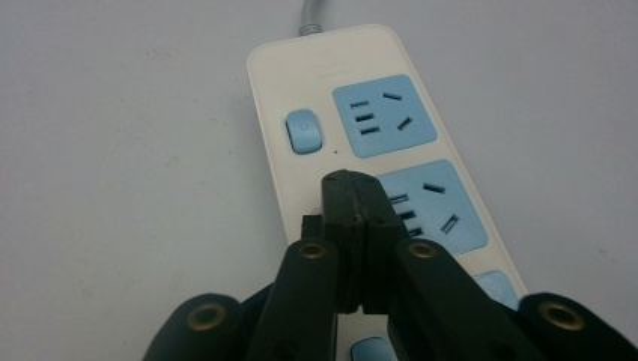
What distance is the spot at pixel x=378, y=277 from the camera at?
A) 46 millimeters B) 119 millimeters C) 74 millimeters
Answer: C
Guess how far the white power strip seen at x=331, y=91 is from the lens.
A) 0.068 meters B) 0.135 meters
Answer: B
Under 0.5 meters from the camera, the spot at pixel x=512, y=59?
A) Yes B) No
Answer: A
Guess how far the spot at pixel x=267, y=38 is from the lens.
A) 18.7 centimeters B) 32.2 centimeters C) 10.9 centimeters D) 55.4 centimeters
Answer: A
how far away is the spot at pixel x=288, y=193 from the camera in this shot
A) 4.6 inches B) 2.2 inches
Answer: A
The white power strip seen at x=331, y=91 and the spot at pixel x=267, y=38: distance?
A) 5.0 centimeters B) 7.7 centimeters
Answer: B
